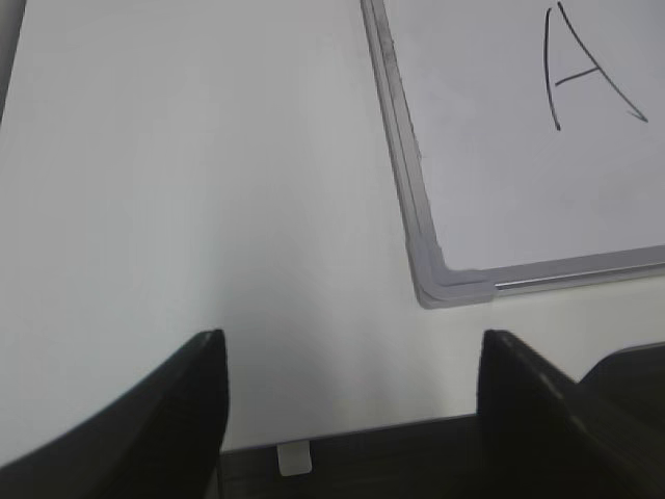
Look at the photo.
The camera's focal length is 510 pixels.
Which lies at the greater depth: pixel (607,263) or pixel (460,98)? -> pixel (460,98)
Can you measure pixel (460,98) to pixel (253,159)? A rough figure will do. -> 17 cm
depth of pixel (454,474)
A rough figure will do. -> 30 cm
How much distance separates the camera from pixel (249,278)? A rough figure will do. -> 37 cm
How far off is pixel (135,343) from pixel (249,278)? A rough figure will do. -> 9 cm
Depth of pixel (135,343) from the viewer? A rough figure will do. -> 35 cm
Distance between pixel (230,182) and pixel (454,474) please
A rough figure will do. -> 26 cm
